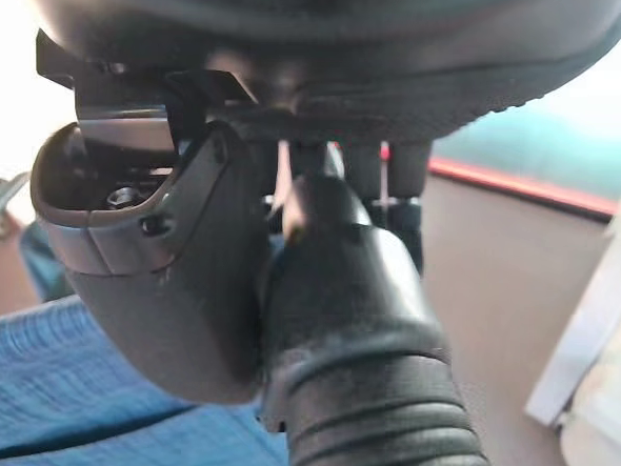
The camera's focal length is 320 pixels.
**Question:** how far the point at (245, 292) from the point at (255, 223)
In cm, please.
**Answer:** 1.8

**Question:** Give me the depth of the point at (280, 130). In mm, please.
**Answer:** 81

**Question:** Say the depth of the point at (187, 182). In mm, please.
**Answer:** 62

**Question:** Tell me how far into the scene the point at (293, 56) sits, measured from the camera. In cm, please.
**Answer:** 5.3

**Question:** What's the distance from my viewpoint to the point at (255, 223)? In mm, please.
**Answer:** 80

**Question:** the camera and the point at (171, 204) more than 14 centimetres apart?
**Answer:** no

